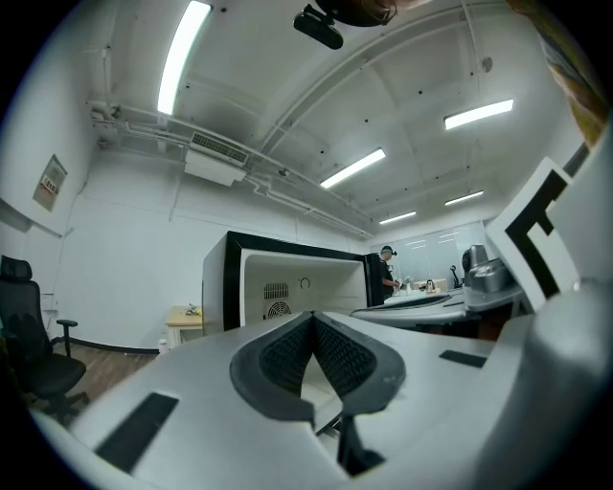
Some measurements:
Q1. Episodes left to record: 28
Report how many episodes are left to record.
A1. 28 episodes

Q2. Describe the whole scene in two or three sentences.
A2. A wide fisheye view shows a white-walled room with long ceiling lights, exposed pipes and an air-conditioning unit. A dark gripper is in the foreground, in front of an open box-like appliance with a black rim and a pale interior. A black office chair stands on the left, and a person in dark clothes is in the background on the right.

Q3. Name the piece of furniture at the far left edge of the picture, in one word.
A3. Chair

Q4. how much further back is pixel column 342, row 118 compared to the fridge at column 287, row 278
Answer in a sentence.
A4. I'd say 1.41 m.

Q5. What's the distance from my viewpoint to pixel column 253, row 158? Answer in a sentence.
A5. It's 2.35 m away.

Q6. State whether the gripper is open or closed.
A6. Partly open, tips together

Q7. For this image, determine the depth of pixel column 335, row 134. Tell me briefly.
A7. Maybe 2.21 m.

